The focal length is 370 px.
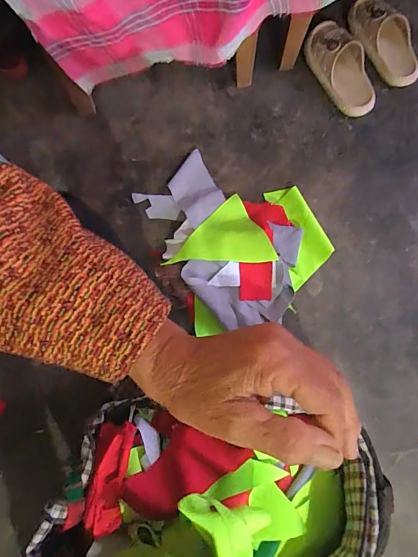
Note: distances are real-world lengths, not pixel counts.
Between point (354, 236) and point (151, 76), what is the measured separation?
557 mm

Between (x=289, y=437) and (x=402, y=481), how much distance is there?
25.69 inches

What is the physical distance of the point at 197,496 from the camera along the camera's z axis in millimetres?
416

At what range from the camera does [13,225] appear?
233 mm

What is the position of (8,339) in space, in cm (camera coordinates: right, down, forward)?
(-12.9, 3.9, 23.6)

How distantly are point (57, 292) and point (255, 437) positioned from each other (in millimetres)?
141

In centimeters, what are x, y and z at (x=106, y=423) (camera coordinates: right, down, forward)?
(-14.7, 20.8, 53.0)

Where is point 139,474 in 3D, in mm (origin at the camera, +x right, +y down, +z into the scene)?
(-94, 267, 501)

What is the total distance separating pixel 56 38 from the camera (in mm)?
604

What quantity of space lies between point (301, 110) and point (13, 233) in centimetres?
75.2

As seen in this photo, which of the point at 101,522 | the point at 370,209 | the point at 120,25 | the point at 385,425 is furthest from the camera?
the point at 370,209

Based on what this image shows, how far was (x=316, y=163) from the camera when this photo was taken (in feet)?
2.604

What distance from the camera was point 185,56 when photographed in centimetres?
64.6

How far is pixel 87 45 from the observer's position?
622mm

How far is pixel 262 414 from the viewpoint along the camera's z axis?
0.194 metres

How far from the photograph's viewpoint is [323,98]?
81.2cm

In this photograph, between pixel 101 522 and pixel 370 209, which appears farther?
pixel 370 209

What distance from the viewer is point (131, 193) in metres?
0.777

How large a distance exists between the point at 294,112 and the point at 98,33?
428mm

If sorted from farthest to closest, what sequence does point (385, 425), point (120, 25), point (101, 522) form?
1. point (385, 425)
2. point (120, 25)
3. point (101, 522)

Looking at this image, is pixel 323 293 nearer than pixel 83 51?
No

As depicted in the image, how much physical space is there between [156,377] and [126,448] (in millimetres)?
333
